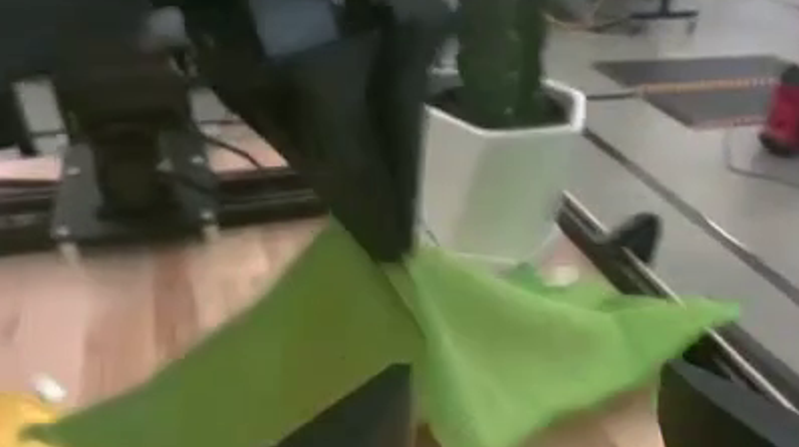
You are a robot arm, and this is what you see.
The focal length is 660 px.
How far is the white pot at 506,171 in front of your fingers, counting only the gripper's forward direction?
~0.378 m.
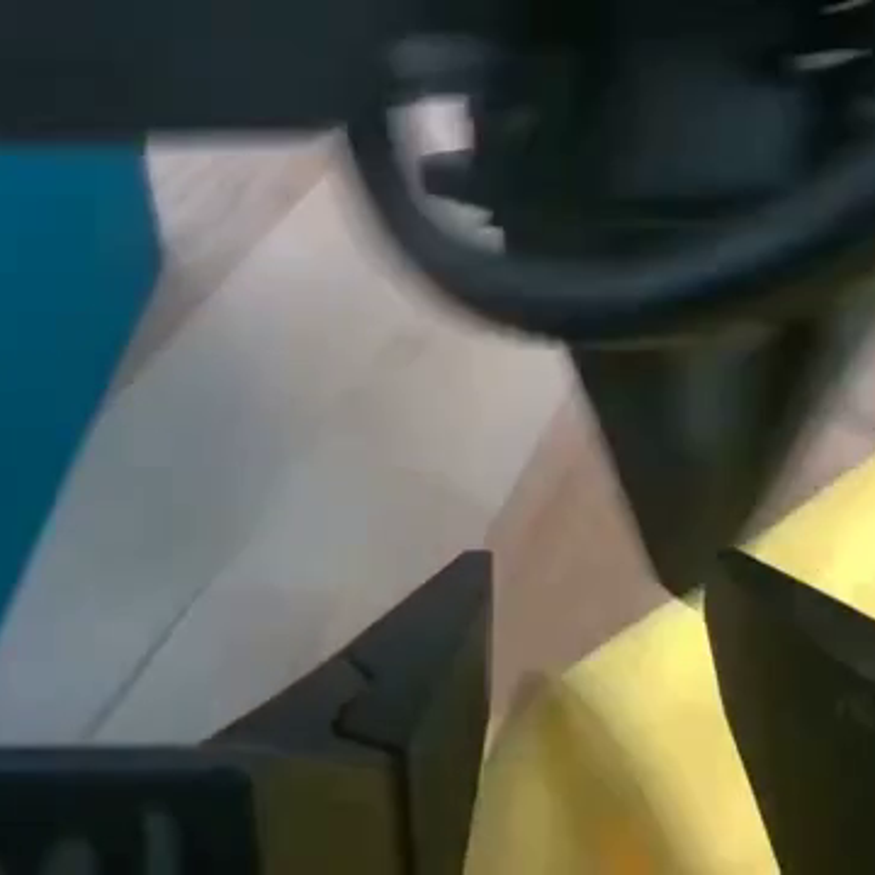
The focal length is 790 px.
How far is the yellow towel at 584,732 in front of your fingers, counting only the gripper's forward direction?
~0.021 m.
